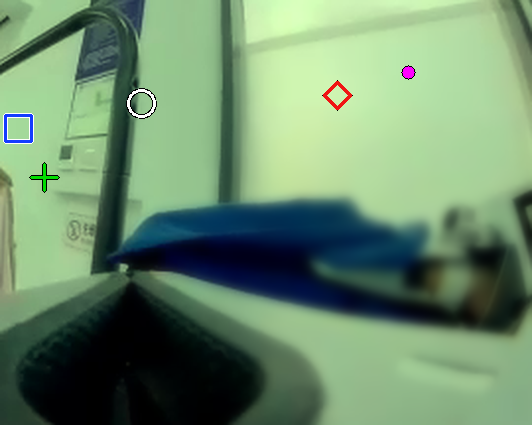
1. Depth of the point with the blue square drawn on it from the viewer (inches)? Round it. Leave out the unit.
36
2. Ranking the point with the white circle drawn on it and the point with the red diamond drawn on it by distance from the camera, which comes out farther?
point with the red diamond drawn on it
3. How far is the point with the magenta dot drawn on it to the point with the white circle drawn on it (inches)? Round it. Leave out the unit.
32
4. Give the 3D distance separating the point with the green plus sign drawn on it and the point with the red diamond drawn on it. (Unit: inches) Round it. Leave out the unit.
41
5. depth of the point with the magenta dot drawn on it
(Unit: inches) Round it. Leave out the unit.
35
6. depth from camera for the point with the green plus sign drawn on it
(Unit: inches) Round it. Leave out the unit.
33
